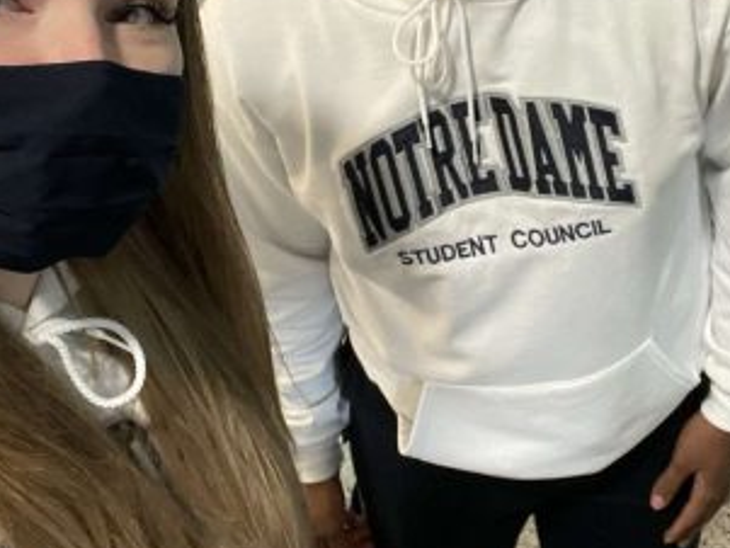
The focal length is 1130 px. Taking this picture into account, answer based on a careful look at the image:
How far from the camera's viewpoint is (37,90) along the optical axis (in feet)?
2.26

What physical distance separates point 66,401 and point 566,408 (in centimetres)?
50

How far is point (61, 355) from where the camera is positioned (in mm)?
801

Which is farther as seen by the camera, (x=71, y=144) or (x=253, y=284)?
(x=253, y=284)

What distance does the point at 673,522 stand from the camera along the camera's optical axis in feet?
4.09

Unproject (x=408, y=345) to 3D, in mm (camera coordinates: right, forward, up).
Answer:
(45, 1139, -69)

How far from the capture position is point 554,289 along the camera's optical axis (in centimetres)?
104

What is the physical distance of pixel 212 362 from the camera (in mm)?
891

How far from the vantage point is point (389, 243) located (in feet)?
3.50

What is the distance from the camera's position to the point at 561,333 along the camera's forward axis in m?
1.06

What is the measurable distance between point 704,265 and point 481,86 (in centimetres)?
33

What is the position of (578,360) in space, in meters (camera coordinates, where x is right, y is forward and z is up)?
(0.20, 1.08, -0.08)

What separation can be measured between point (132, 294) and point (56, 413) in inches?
4.1

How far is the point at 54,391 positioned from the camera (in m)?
0.79

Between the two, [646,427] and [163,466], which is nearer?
[163,466]

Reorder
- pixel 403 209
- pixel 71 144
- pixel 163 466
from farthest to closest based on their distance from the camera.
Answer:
pixel 403 209, pixel 163 466, pixel 71 144

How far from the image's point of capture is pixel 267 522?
35.6 inches

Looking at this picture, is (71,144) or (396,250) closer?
(71,144)

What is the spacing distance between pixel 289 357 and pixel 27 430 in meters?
0.51

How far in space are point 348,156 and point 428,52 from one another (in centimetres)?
13

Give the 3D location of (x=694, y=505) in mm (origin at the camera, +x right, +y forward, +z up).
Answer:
(352, 1219, -245)

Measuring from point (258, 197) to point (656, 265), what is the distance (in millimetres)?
391

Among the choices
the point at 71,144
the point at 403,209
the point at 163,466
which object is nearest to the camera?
the point at 71,144
